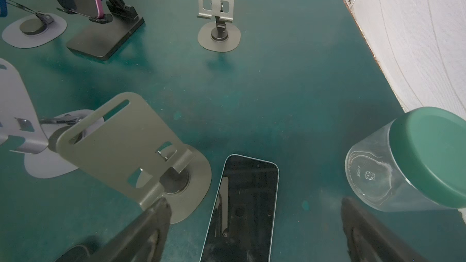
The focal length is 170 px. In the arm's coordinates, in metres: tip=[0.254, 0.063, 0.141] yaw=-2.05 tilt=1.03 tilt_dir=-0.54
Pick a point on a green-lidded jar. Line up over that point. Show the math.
Green-lidded jar: at (423, 164)
Where the gripper would land: (242, 216)
Error right in the picture: about 0.142 m
Error up in the picture: about 0.030 m
Picture right, in the arm's axes = (cos(yaw), sin(yaw)) = (cos(-2.05), sin(-2.05)) = (-0.461, -0.887)
Picture up, in the arm's axes = (-sin(yaw), cos(yaw)) = (0.887, -0.461)
Move = error right * picture right + error up * picture up = 0.142 * (-0.461, -0.887) + 0.030 * (0.887, -0.461) = (-0.039, -0.140) m
New position = tip + move = (0.254, 0.063) + (-0.039, -0.140) = (0.215, -0.077) m
Length of the move = sqrt((-0.039)^2 + (-0.140)^2) = 0.145 m
Lined up already (within 0.02 m)? 0.145 >= 0.02, so no
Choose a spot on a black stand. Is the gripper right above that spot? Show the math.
Black stand: at (102, 38)
Where the gripper would land: (242, 216)
Error right in the picture: about -0.253 m
Error up in the picture: about 0.253 m
Picture right, in the arm's axes = (cos(yaw), sin(yaw)) = (cos(-2.05), sin(-2.05)) = (-0.461, -0.887)
Picture up, in the arm's axes = (-sin(yaw), cos(yaw)) = (0.887, -0.461)
Move = error right * picture right + error up * picture up = -0.253 * (-0.461, -0.887) + 0.253 * (0.887, -0.461) = (0.341, 0.108) m
New position = tip + move = (0.254, 0.063) + (0.341, 0.108) = (0.595, 0.171) m
Length of the move = sqrt(0.341^2 + 0.108^2) = 0.358 m
Lined up (within 0.02 m)? 0.358 >= 0.02, so no
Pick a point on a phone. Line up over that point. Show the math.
Phone: at (238, 241)
Where the gripper would land: (242, 216)
Error right in the picture: about -0.004 m
Error up in the picture: about -0.022 m
Picture right, in the arm's axes = (cos(yaw), sin(yaw)) = (cos(-2.05), sin(-2.05)) = (-0.461, -0.887)
Picture up, in the arm's axes = (-sin(yaw), cos(yaw)) = (0.887, -0.461)
Move = error right * picture right + error up * picture up = -0.004 * (-0.461, -0.887) + (-0.022) * (0.887, -0.461) = (-0.018, 0.014) m
New position = tip + move = (0.254, 0.063) + (-0.018, 0.014) = (0.236, 0.077) m
Length of the move = sqrt((-0.018)^2 + 0.014^2) = 0.023 m
Lined up already (within 0.02 m)? 0.023 >= 0.02, so no
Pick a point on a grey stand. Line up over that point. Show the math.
Grey stand: at (121, 151)
Where the gripper would land: (242, 216)
Error right in the picture: about -0.100 m
Error up in the picture: about 0.039 m
Picture right, in the arm's axes = (cos(yaw), sin(yaw)) = (cos(-2.05), sin(-2.05)) = (-0.461, -0.887)
Picture up, in the arm's axes = (-sin(yaw), cos(yaw)) = (0.887, -0.461)
Move = error right * picture right + error up * picture up = -0.100 * (-0.461, -0.887) + 0.039 * (0.887, -0.461) = (0.081, 0.071) m
New position = tip + move = (0.254, 0.063) + (0.081, 0.071) = (0.335, 0.134) m
Length of the move = sqrt(0.081^2 + 0.071^2) = 0.108 m
Lined up already (within 0.02 m)? 0.108 >= 0.02, so no
